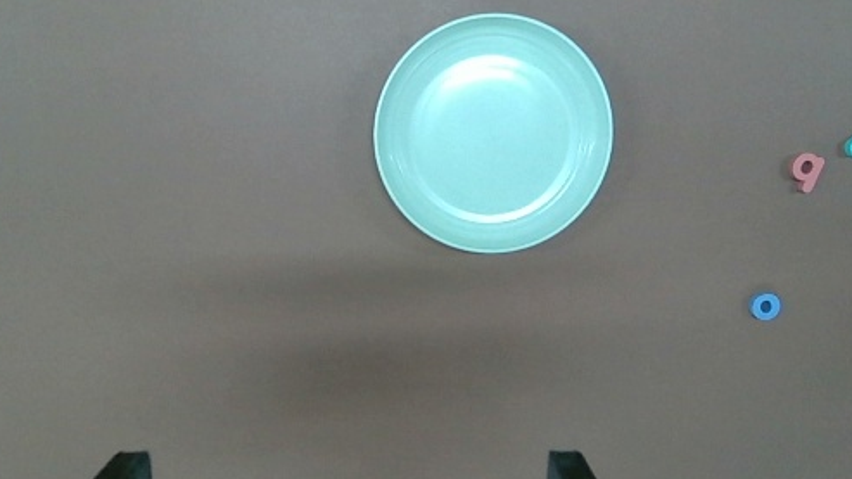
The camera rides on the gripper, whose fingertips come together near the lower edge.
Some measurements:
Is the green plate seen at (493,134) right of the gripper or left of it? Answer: Right
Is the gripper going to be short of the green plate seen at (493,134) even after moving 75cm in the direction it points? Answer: No
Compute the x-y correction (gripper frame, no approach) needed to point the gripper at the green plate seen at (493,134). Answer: Right: 9.4cm, up: 9.4cm
